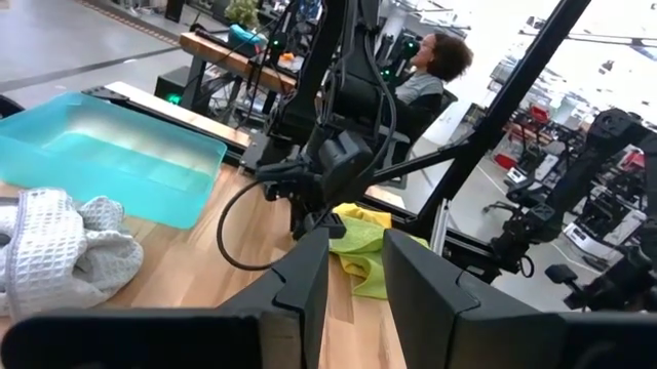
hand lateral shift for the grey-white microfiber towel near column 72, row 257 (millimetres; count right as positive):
-243
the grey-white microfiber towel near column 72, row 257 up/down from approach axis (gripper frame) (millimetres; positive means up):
-105
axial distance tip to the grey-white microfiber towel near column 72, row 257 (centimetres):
15.9
